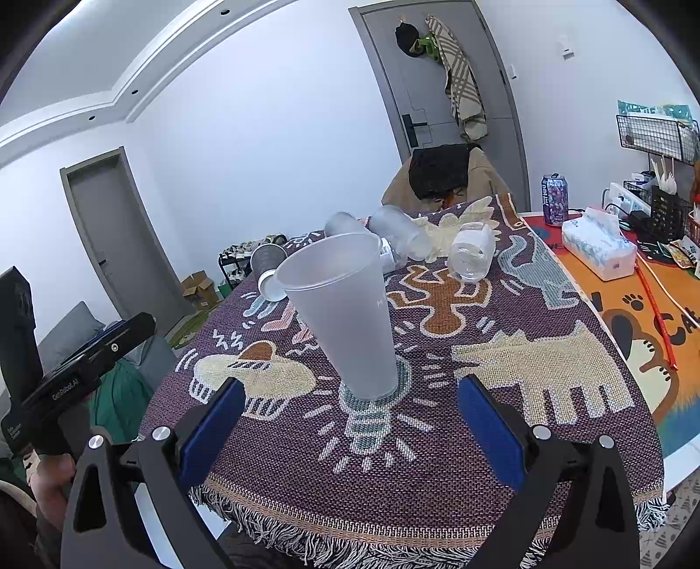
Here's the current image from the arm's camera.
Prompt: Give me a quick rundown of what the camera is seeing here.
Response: A gripper with blue pads is facing a table covered by a patterned, fringed cloth, with a frosted cup in front and several other clear or frosted containers behind it. To the right is a colourful surface with a tissue pack, a drink can and some clutter. The room has white walls and grey doors, and part of another handheld device shows at the left.

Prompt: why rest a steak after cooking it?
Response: So it keeps more of its juices

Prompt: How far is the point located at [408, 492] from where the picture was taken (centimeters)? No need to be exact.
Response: Around 17 centimeters

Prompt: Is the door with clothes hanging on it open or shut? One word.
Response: Shut

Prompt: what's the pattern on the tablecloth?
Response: It has woven cartoon-like figures and animals on a dark purple background.

